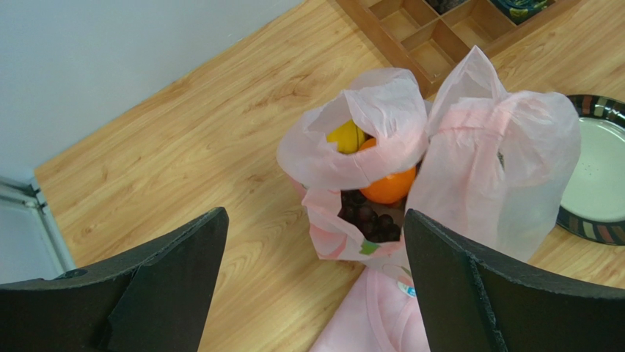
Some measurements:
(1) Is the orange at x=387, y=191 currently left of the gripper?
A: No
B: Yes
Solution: A
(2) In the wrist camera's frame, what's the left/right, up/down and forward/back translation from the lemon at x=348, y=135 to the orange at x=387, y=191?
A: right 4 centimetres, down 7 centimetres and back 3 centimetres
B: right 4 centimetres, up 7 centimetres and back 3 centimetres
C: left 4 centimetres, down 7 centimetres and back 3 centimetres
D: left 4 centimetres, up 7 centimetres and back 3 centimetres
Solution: A
